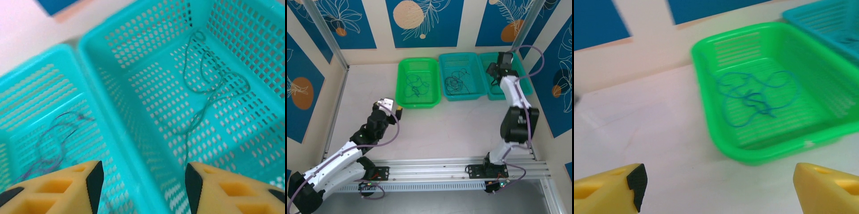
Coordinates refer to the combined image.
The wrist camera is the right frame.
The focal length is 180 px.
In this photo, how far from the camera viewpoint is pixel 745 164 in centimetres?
30.6

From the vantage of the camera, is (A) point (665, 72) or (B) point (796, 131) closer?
(B) point (796, 131)

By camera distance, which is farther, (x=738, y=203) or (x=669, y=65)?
(x=669, y=65)

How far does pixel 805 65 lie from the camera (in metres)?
0.386

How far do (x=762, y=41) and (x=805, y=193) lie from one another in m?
0.469

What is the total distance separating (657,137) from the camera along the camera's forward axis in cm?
38.1

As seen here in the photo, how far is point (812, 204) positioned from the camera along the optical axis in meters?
0.077

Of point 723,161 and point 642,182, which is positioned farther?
point 723,161

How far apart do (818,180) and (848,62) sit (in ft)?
1.025

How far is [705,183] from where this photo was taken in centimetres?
29.5

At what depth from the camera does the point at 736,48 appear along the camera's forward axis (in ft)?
1.598

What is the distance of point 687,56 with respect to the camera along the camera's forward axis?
56.6 cm

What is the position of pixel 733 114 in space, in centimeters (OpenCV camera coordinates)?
(3.7, 1.8, 38.4)

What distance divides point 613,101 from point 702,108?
0.905ft

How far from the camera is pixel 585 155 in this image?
1.251 feet

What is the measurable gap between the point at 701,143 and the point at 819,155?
0.213 meters

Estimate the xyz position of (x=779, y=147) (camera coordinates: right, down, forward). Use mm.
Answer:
(76, 49, 214)
